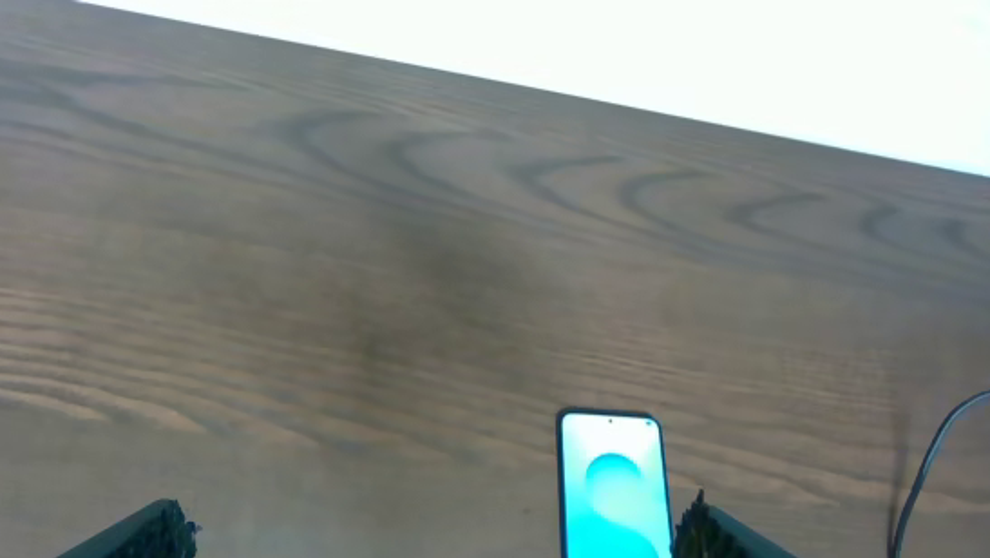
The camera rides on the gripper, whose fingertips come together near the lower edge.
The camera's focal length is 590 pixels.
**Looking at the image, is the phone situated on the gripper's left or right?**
For the phone, it's right.

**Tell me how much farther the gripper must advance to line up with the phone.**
Roughly 26.2 centimeters ahead of the tips.

